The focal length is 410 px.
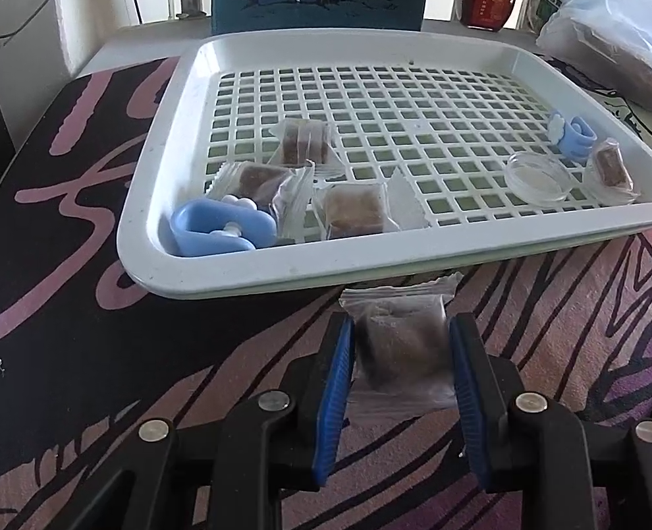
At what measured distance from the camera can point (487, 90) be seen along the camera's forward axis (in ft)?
0.961

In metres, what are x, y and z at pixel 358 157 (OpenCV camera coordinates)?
(0.017, -0.059, 0.218)

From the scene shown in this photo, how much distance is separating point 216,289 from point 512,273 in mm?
134

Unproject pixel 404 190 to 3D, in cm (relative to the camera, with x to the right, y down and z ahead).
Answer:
(3.8, -3.7, 19.6)

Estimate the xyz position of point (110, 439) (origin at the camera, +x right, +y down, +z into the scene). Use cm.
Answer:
(-8.2, 6.5, 12.4)

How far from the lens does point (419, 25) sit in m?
0.417

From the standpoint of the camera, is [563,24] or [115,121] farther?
[563,24]

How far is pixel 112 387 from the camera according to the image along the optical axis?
13.8 cm

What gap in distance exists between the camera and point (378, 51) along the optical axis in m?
0.306

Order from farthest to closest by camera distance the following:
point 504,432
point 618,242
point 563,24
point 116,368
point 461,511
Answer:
point 563,24 → point 618,242 → point 116,368 → point 461,511 → point 504,432

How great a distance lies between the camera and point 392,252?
5.42 inches

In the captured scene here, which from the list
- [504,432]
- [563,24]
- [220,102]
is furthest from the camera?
[563,24]

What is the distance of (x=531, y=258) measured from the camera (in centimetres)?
18.6

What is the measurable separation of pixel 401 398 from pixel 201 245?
0.293 feet

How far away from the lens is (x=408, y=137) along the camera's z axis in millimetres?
235

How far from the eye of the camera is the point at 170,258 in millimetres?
135

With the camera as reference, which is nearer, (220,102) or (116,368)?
(116,368)

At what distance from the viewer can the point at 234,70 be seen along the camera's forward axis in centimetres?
29.2

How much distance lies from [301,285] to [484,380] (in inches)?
2.70

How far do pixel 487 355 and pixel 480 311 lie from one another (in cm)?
7.8

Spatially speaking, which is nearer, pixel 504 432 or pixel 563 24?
pixel 504 432

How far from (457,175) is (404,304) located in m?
0.120

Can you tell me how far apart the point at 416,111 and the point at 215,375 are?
8.33 inches
